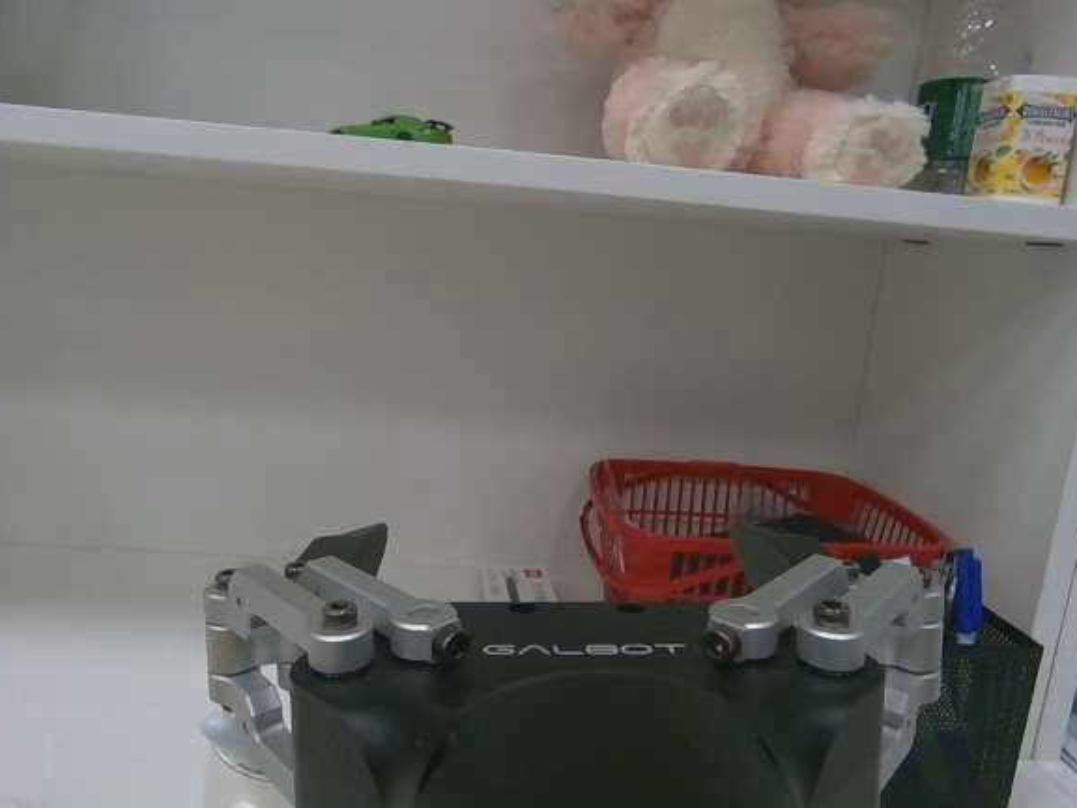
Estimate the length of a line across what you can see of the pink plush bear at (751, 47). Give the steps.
Actual size ~ 22.0 cm
Edge pixels: (574, 47), (887, 47)
Size in pixels = 887 - 574 = 313 px
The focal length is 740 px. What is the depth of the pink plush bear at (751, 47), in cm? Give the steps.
Depth = focal length * actual size / size in pixels = 740 * 22.0 / 313 = 52.0 cm
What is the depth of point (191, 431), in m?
0.637
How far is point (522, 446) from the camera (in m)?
0.658
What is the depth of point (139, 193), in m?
0.599
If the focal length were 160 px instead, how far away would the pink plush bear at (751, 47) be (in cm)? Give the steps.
Depth = focal length * actual size / size in pixels = 160 * 22.0 / 313 = 11.2 cm
